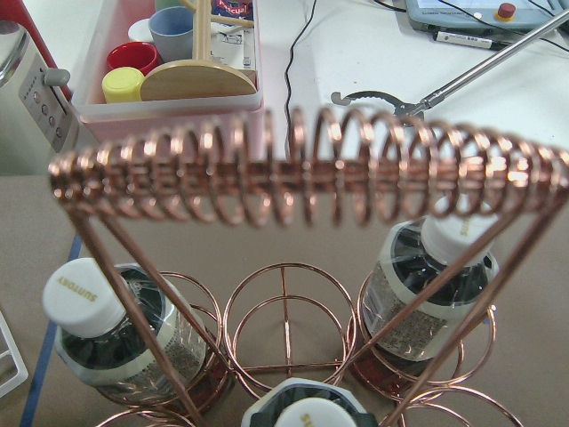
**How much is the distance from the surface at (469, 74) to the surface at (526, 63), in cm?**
Approximately 16.6 centimeters

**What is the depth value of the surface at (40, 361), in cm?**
Approximately 36.3 centimeters

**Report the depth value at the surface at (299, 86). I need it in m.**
Approximately 0.720 meters

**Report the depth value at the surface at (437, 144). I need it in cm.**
Approximately 6.9 centimeters

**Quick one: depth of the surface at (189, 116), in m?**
Approximately 0.537 meters

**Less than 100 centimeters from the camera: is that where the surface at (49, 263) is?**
Yep

